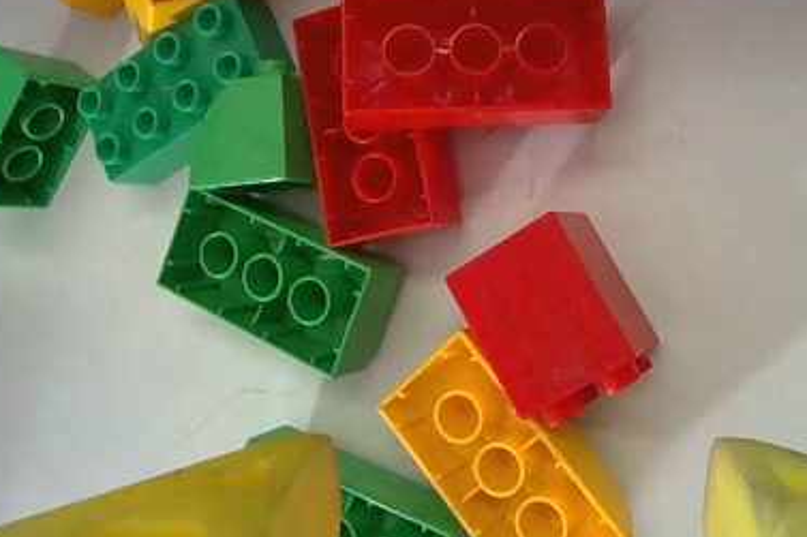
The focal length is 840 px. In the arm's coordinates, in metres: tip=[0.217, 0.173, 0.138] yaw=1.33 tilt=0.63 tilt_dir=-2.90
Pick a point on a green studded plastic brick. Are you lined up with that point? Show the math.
Green studded plastic brick: at (146, 108)
Spot straight below the gripper: (682, 350)
Error right in the picture ≈ -0.150 m
Error up in the picture ≈ 0.066 m
Picture right, in the arm's axes = (cos(yaw), sin(yaw)) = (cos(1.33), sin(1.33)) = (0.238, 0.971)
Picture up, in the arm's axes = (-sin(yaw), cos(yaw)) = (-0.971, 0.238)
Move = error right · picture right + error up · picture up = -0.150 · (0.238, 0.971) + 0.066 · (-0.971, 0.238) = (-0.100, -0.130) m
New position = tip + move = (0.217, 0.173) + (-0.100, -0.130) = (0.117, 0.043) m
Distance to move = √((-0.100)² + (-0.130)²) = 0.164 m
Lined up (within 0.02 m)? 0.164 ≥ 0.02, so no
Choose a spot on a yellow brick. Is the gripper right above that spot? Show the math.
Yellow brick: at (527, 488)
Spot straight below the gripper: (682, 350)
Error right in the picture ≈ -0.035 m
Error up in the picture ≈ -0.033 m
Picture right, in the arm's axes = (cos(yaw), sin(yaw)) = (cos(1.33), sin(1.33)) = (0.238, 0.971)
Picture up, in the arm's axes = (-sin(yaw), cos(yaw)) = (-0.971, 0.238)
Move = error right · picture right + error up · picture up = -0.035 · (0.238, 0.971) + (-0.033) · (-0.971, 0.238) = (0.024, -0.042) m
New position = tip + move = (0.217, 0.173) + (0.024, -0.042) = (0.241, 0.131) m
Distance to move = √(0.024² + (-0.042)²) = 0.048 m
Lined up (within 0.02 m)? 0.048 ≥ 0.02, so no
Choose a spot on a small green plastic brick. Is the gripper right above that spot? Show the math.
Small green plastic brick: at (5, 155)
Spot straight below the gripper: (682, 350)
Error right in the picture ≈ -0.202 m
Error up in the picture ≈ 0.053 m
Picture right, in the arm's axes = (cos(yaw), sin(yaw)) = (cos(1.33), sin(1.33)) = (0.238, 0.971)
Picture up, in the arm's axes = (-sin(yaw), cos(yaw)) = (-0.971, 0.238)
Move = error right · picture right + error up · picture up = -0.202 · (0.238, 0.971) + 0.053 · (-0.971, 0.238) = (-0.100, -0.184) m
New position = tip + move = (0.217, 0.173) + (-0.100, -0.184) = (0.117, -0.011) m
Distance to move = √((-0.100)² + (-0.184)²) = 0.209 m
Lined up (within 0.02 m)? 0.209 ≥ 0.02, so no
